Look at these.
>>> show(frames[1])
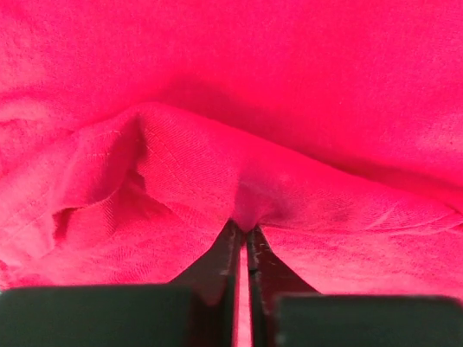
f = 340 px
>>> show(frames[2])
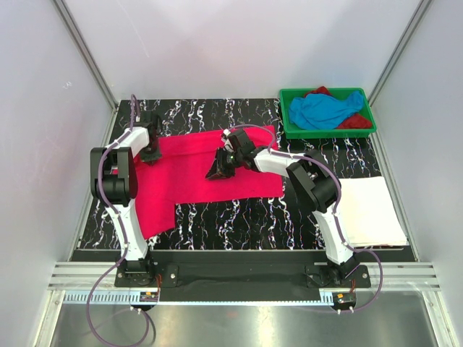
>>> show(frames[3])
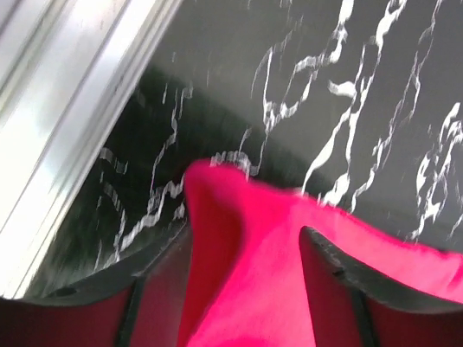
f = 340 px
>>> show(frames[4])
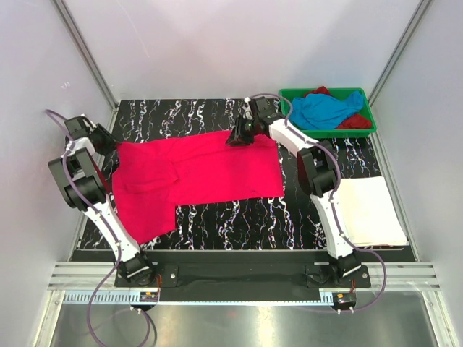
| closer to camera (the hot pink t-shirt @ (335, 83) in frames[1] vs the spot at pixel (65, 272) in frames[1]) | The hot pink t-shirt @ (335, 83) in frames[1] |
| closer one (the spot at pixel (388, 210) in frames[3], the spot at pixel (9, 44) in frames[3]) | The spot at pixel (9, 44) in frames[3] |
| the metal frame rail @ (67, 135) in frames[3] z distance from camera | 159 millimeters |
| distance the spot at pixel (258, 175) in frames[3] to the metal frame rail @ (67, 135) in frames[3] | 97 millimeters |
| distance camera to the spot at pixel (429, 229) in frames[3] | 273 millimeters |
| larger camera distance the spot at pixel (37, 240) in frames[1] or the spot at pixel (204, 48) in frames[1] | The spot at pixel (37, 240) in frames[1] |
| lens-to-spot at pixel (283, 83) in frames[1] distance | 116 millimeters |
